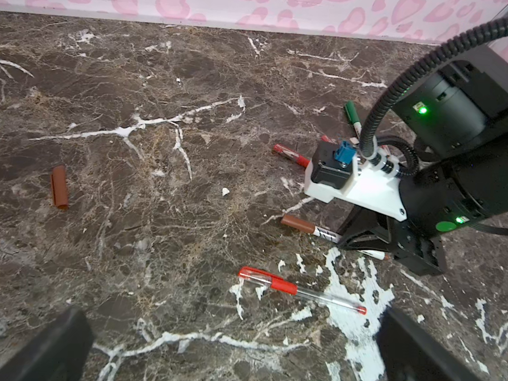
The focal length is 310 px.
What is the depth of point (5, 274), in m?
0.28
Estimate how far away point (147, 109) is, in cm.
40.7
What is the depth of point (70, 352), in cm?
8.5
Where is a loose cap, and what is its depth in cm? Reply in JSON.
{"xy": [59, 187], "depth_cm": 31.6}
